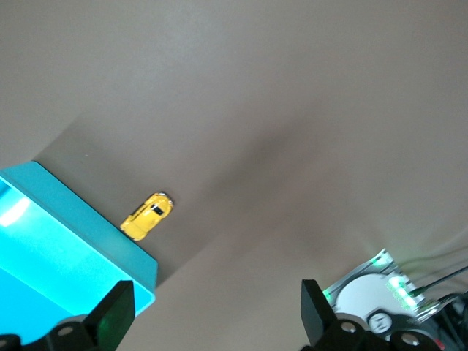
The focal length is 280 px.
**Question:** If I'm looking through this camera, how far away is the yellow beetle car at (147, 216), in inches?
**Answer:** That's 21 in.

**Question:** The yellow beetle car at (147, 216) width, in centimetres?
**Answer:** I'd say 4 cm.

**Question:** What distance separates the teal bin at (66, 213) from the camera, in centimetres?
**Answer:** I'd estimate 45 cm.

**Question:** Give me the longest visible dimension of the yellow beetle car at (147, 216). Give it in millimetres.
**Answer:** 107 mm or so.

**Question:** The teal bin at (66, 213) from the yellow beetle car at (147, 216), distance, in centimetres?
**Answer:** Best guess: 13 cm.

